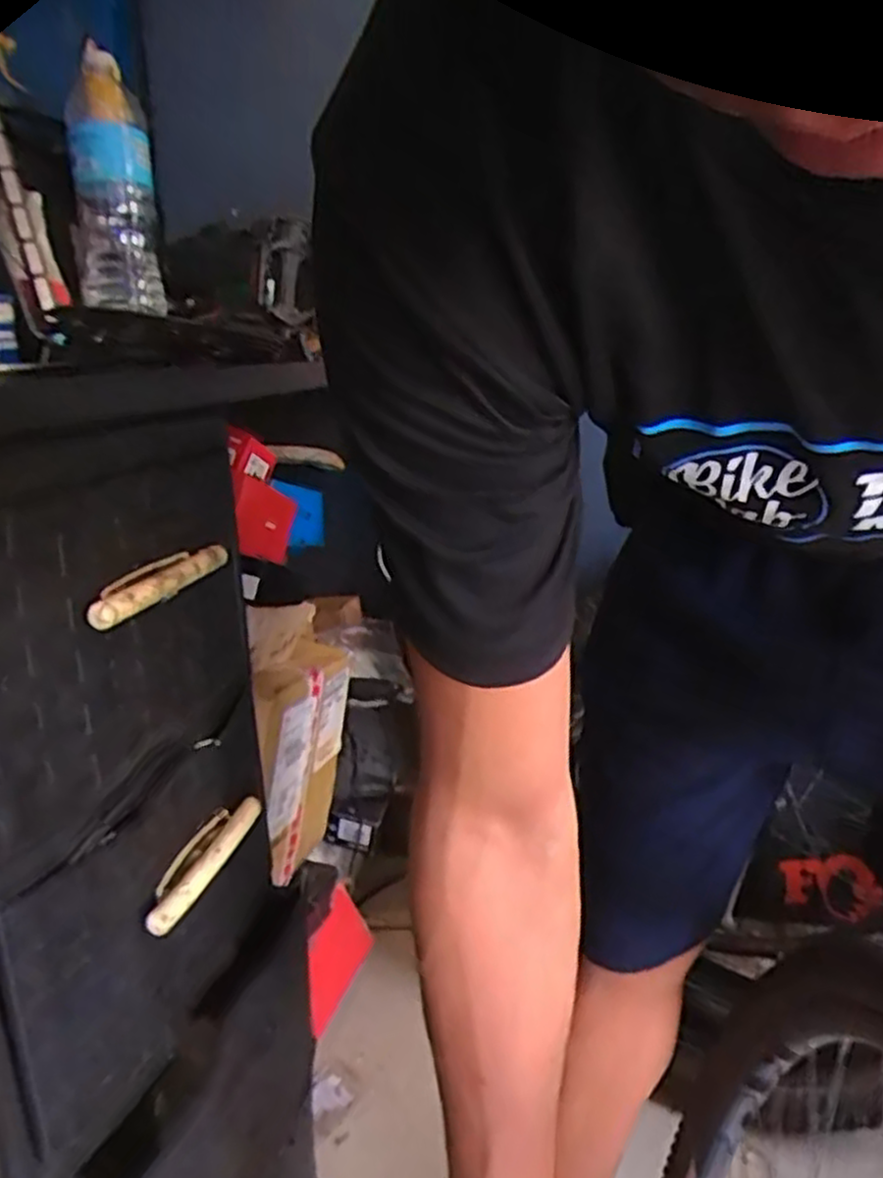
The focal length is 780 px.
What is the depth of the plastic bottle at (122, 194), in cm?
92.9
